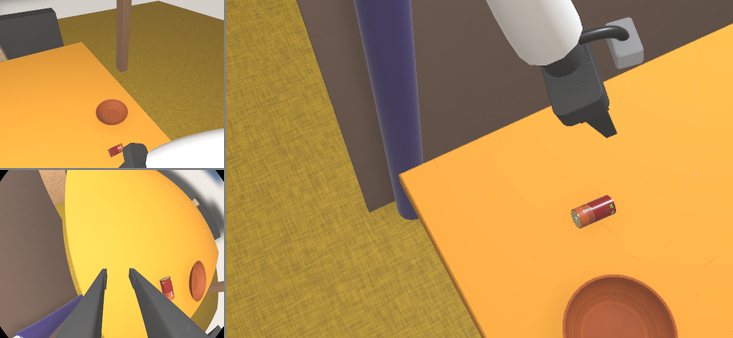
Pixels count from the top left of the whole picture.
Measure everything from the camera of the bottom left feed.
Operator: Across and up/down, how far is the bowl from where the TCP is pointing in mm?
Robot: Aiming the tool tip at the bowl without moving forward requires 289 millimetres to the right and 77 millimetres down.
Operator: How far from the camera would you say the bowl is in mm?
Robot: The distance from the camera to the bowl is 166 millimetres.
